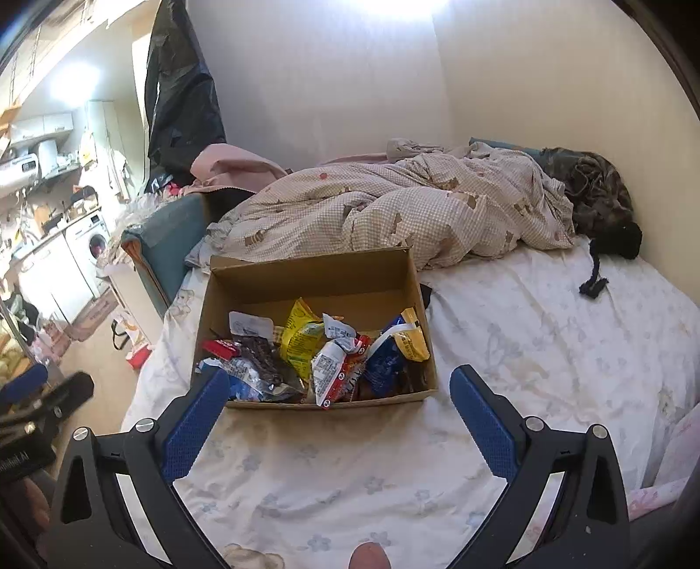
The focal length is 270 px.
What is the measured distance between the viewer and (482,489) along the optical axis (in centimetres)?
19.4

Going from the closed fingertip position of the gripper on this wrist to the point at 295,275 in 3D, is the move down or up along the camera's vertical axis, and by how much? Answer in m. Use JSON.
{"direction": "up", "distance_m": 0.058}

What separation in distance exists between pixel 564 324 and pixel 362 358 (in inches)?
13.92

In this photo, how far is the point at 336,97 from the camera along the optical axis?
137.5 cm

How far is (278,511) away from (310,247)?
557mm

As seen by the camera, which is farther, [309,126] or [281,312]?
[309,126]

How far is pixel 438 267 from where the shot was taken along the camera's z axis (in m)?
0.556

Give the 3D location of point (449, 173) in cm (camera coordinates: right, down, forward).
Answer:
(29.6, -31.7, 63.6)

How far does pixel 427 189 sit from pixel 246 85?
148.4 centimetres

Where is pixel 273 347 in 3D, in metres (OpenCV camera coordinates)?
(-0.091, 0.078, 0.361)

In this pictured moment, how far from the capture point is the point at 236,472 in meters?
0.257

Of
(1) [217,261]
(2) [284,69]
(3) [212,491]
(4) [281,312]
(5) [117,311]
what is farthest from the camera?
(2) [284,69]

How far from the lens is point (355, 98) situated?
1.386m

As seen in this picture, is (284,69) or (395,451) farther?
(284,69)

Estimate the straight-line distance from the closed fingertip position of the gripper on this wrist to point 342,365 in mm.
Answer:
145

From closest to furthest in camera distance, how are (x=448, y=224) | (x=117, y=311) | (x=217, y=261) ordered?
(x=217, y=261)
(x=448, y=224)
(x=117, y=311)

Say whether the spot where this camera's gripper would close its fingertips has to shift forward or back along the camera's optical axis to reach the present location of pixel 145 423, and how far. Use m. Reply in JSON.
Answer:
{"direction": "back", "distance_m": 0.065}

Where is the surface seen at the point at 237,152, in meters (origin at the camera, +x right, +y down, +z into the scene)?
(-0.436, -0.594, 0.993)

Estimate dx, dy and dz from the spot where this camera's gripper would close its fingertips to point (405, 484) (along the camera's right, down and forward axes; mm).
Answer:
(69, 169, 97)

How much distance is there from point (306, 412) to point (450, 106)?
195.5 cm

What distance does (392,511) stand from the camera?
202 mm

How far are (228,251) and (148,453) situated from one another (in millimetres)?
785

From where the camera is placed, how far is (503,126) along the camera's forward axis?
41.37 inches

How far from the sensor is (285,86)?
1.293 meters

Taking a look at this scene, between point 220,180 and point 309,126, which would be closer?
point 220,180

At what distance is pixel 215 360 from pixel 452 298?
0.399m

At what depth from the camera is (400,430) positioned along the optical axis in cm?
28.6
